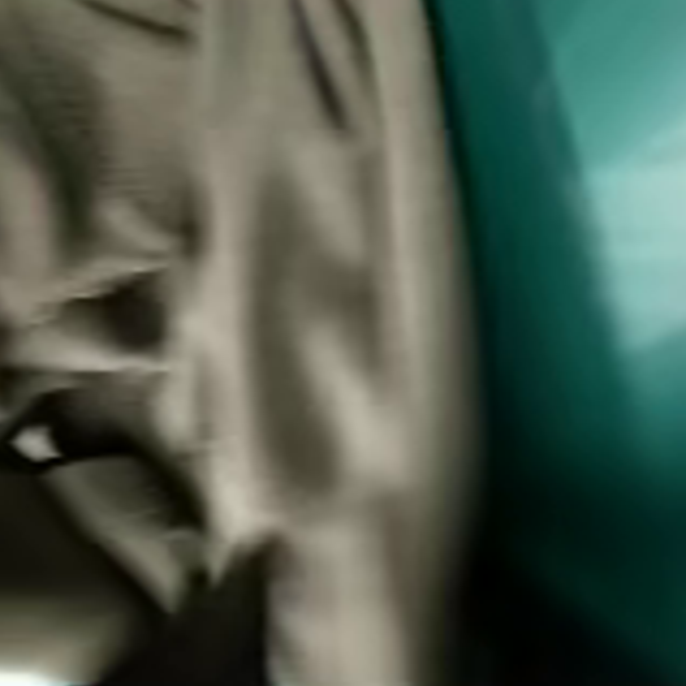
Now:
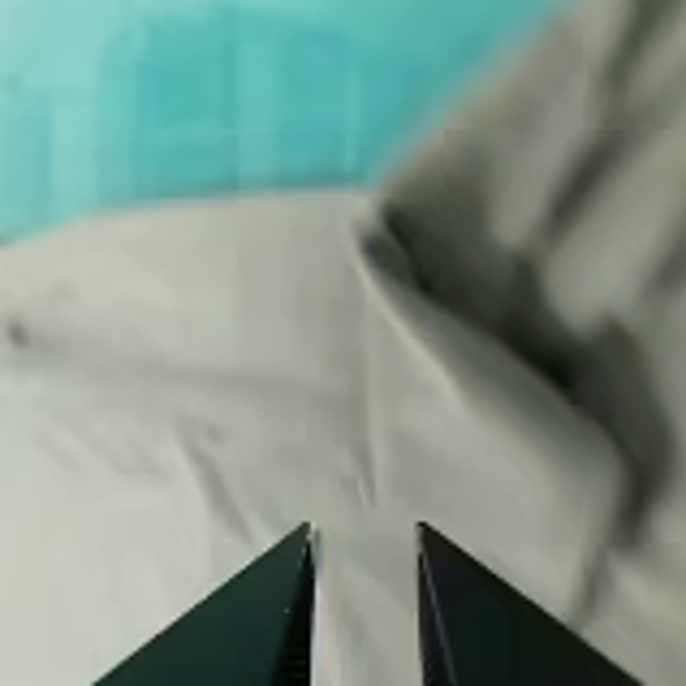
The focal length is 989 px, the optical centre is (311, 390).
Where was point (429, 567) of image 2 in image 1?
on the gripper
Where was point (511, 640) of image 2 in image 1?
on the gripper
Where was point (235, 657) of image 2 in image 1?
on the gripper
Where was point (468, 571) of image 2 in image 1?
on the gripper
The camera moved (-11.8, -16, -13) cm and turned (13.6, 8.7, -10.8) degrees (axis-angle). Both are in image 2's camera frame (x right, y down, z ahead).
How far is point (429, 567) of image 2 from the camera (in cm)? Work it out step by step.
Match in image 1: it moves with the camera, so can't triangulate
Estimated depth ≈ 17.3 cm
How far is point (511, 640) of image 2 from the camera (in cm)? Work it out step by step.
Match in image 1: it moves with the camera, so can't triangulate
Estimated depth ≈ 14.0 cm
